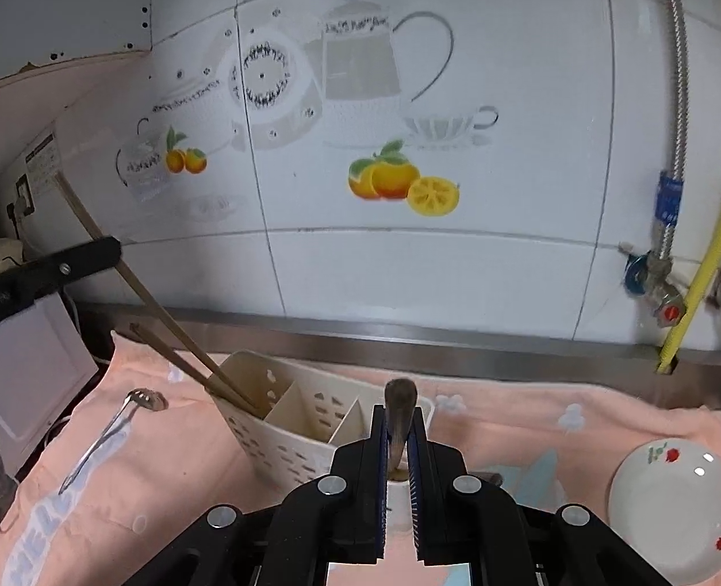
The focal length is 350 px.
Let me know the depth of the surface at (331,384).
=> ~28.9 cm
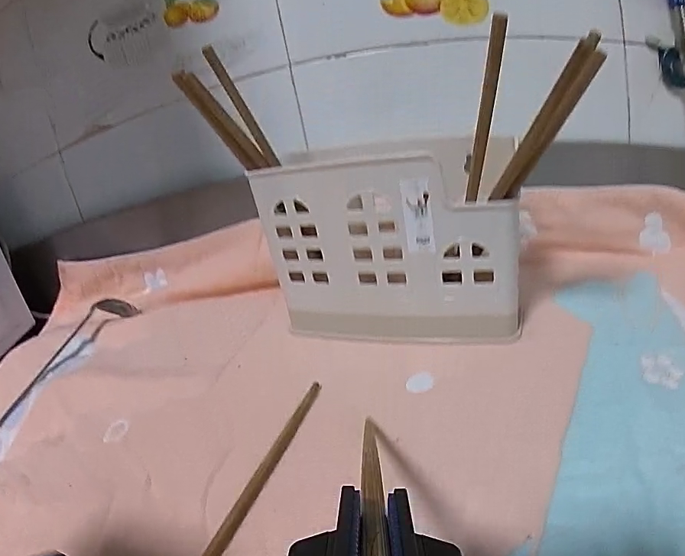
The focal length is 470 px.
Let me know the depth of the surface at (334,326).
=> ~37.6 cm
